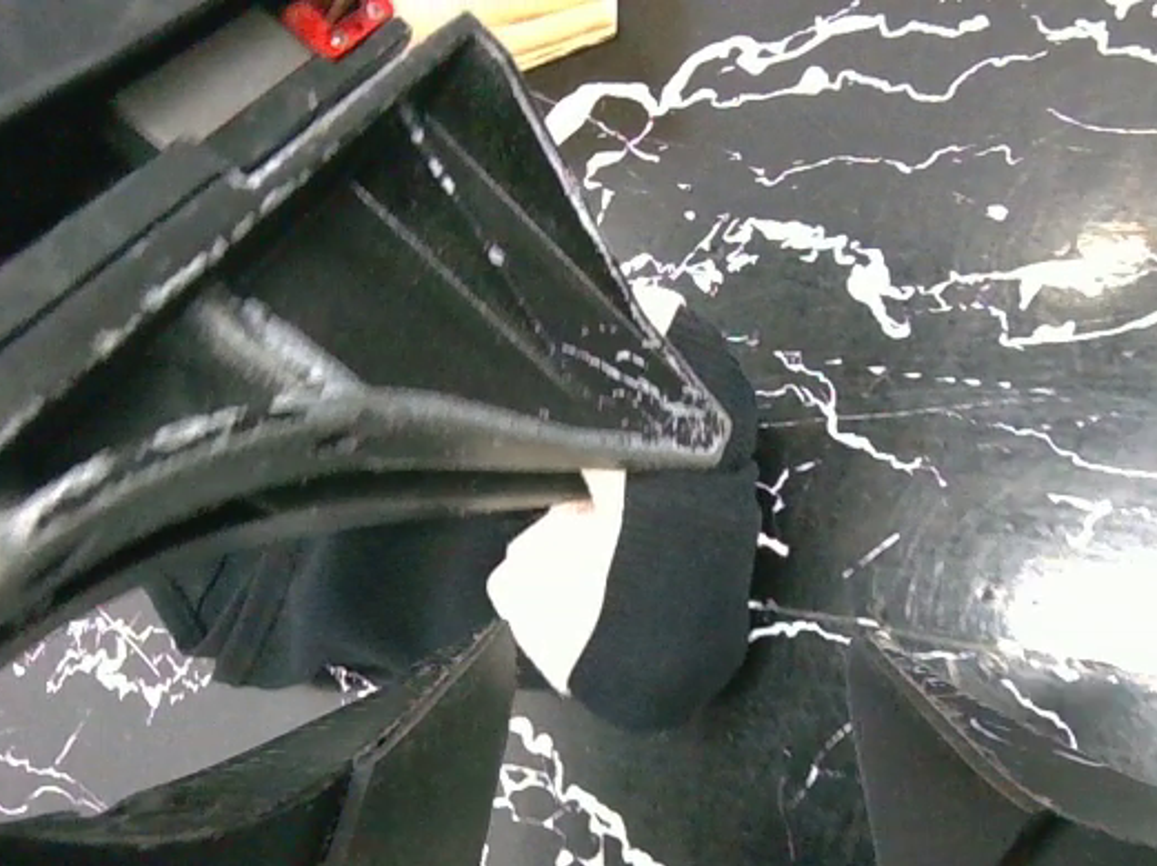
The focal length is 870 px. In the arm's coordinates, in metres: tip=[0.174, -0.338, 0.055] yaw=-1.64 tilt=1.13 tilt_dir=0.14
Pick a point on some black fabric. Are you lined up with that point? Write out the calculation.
Black fabric: pixel (367, 600)
Going straight down, the gripper lands at: (716, 661)
Error right in the picture ~ -0.086 m
Error up in the picture ~ 0.016 m
Picture right, in the arm's axes = (cos(yaw), sin(yaw)) = (cos(-1.64), sin(-1.64)) = (-0.069, -0.998)
Picture up, in the arm's axes = (-sin(yaw), cos(yaw)) = (0.998, -0.069)
Move = error right * picture right + error up * picture up = -0.086 * (-0.069, -0.998) + 0.016 * (0.998, -0.069) = (0.022, 0.085) m
Target = tip + move = (0.174, -0.338) + (0.022, 0.085) = (0.196, -0.253) m
Length of the move = sqrt(0.022**2 + 0.085**2) = 0.088 m
Lined up (within 0.02 m)? 0.088 >= 0.02, so no
